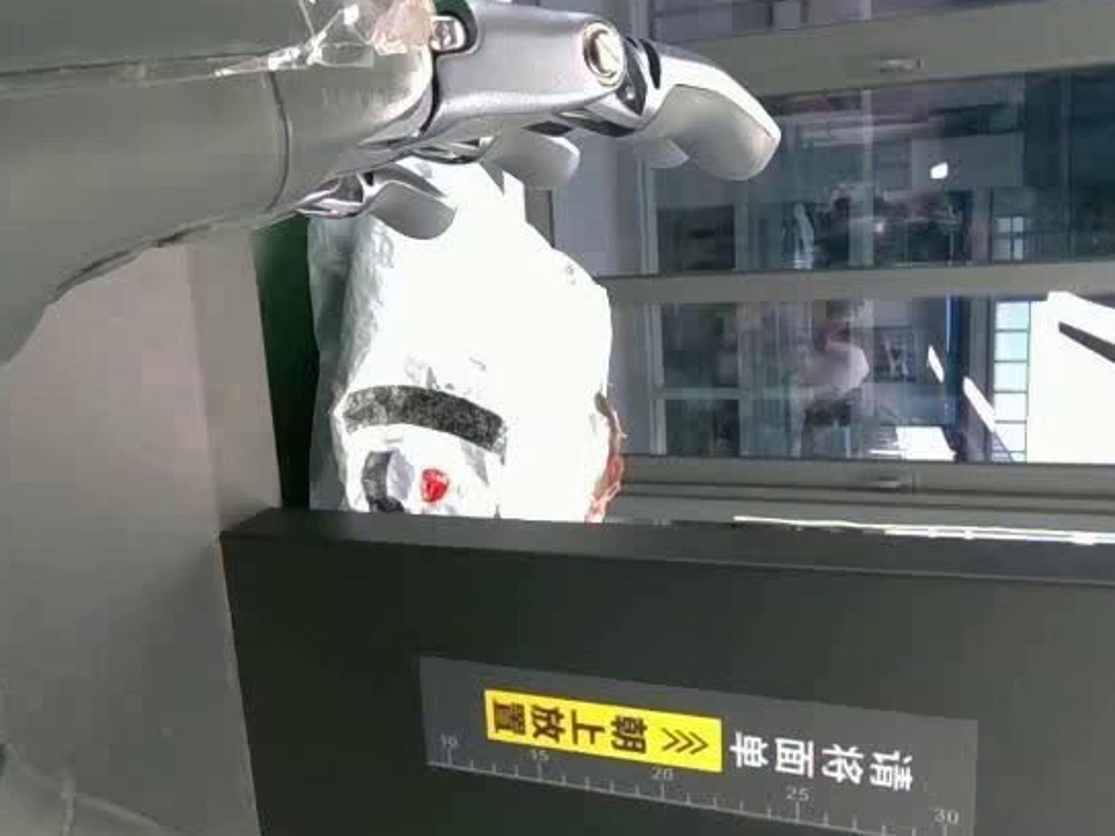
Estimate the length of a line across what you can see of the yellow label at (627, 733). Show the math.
Physical span ≈ 9.3 cm
Edges: (483, 713), (721, 746)
Span in the image = √((721 - 483)² + (746 - 713)²) = 240 px
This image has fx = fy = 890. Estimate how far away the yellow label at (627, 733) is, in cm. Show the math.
Depth = focal length × physical span / span in the image = 890 × 9.3 / 240 = 34.5 cm
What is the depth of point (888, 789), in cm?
29.9
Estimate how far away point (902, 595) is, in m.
0.29
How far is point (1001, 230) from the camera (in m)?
2.02
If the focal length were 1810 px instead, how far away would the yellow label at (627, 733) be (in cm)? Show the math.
Depth = focal length × physical span / span in the image = 1810 × 9.3 / 240 = 70.1 cm
